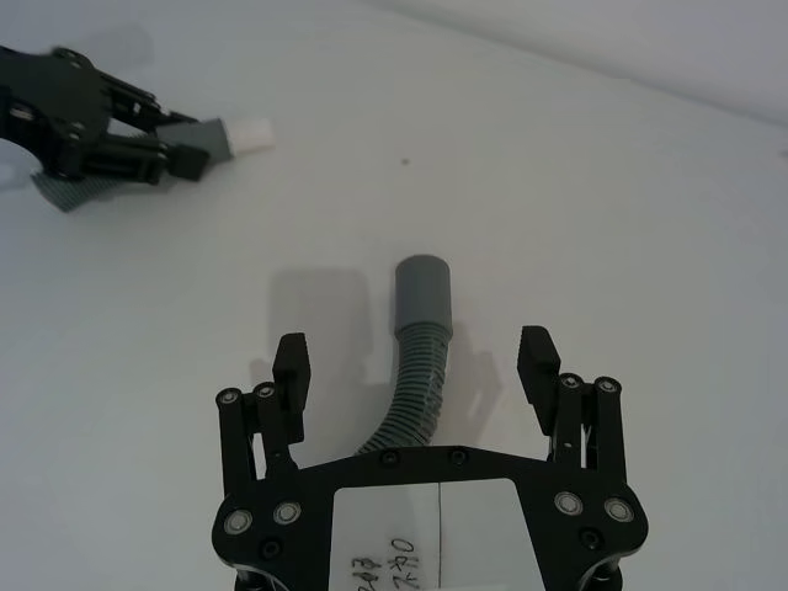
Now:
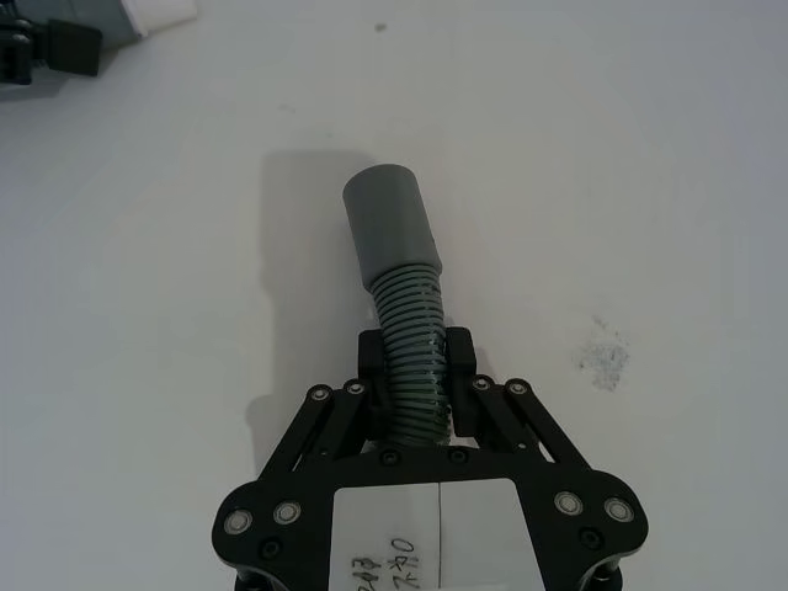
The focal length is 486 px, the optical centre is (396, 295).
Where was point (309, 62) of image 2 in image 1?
[350, 183]
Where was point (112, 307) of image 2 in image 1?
[188, 341]
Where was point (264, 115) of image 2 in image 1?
[313, 217]
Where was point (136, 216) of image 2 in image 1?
[213, 278]
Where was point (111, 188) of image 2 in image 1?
[198, 258]
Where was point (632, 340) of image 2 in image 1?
hidden
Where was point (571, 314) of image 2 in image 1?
hidden
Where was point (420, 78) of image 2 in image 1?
[428, 200]
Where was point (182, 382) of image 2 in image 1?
hidden
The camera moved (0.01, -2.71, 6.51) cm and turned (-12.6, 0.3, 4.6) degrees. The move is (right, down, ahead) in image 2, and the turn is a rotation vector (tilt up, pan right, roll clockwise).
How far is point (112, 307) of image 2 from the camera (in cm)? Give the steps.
Match in image 1: (188, 341)
Lens distortion: small
With the camera's turn undone = (188, 341) rotated by (12.6, -0.3, -4.6) degrees = (185, 251)
Disparity in x = 185 - 112 = 73 px
Pixels from centre = 185 - 396 = -211 px
Depth = (focal length * move right - pixels from centre * move ahead) / disparity = (486 * 0.01 - (-211) * 6.51) / 73 = (4.86 - (-1373.61)) / 73 = 1378.47 / 73 = 18.9 cm
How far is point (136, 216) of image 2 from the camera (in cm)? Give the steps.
Match in image 1: (213, 278)
Lens distortion: small
With the camera's turn undone = (213, 278) rotated by (12.6, -0.3, -4.6) degrees = (199, 184)
Disparity in x = 199 - 136 = 63 px
Pixels from centre = 199 - 396 = -197 px
Depth = (focal length * move right - pixels from centre * move ahead) / disparity = (486 * 0.01 - (-197) * 6.51) / 63 = (4.86 - (-1282.47)) / 63 = 1287.33 / 63 = 20.4 cm
